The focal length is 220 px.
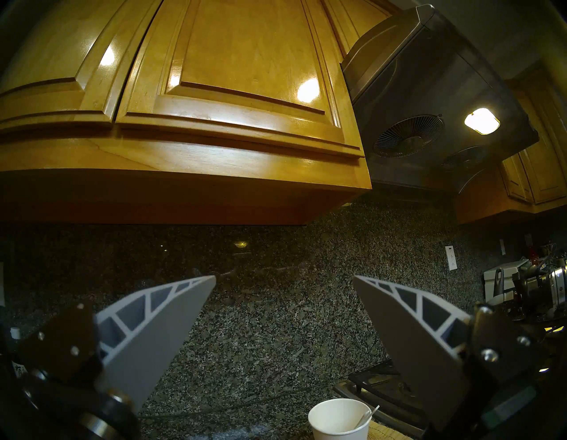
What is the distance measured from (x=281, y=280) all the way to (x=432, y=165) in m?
0.706

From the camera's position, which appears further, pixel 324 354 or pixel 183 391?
pixel 324 354

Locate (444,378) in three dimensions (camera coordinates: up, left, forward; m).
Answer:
(-0.045, -0.047, 0.050)

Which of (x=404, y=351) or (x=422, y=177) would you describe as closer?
(x=404, y=351)

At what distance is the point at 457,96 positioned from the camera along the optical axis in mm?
440

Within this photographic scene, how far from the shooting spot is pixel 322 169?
0.377 m

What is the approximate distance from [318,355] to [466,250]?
3.204ft

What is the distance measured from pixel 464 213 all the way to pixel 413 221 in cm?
39.2

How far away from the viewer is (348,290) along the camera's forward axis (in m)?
0.655

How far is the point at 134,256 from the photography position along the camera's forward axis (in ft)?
1.523

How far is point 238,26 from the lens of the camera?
14.41 inches

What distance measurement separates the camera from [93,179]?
25.8 centimetres

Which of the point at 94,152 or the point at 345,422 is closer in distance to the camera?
the point at 94,152

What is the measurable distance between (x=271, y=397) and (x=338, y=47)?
89.6 centimetres

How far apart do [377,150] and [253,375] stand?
0.715m

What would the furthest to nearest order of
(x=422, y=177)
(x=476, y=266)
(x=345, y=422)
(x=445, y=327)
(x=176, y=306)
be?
(x=476, y=266), (x=422, y=177), (x=345, y=422), (x=176, y=306), (x=445, y=327)

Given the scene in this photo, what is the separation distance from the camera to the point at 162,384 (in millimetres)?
412

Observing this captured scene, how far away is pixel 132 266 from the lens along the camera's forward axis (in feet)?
1.500

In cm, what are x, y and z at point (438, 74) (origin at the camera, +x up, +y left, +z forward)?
(31.4, -33.5, 38.5)

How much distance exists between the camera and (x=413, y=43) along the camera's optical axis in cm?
32.1

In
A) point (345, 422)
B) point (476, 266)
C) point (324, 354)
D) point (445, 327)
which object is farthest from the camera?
point (476, 266)

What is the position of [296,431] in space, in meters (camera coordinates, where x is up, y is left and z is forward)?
(-0.413, -0.028, 0.353)

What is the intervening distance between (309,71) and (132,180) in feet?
1.246
